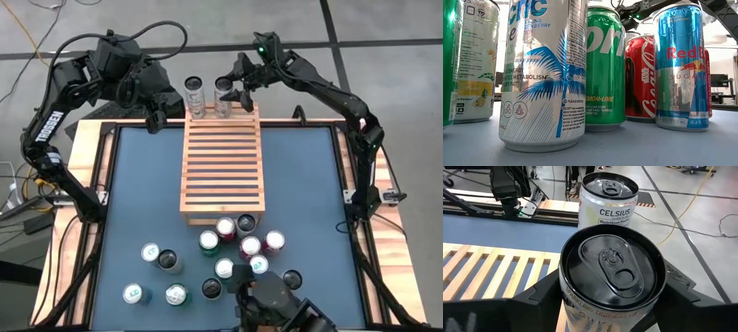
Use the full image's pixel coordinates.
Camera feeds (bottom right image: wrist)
Viewed through the wrist-mounted camera, the black-topped can at [611, 269] is displaced vertically from the gripper's boresight by 1.6 centimeters up.
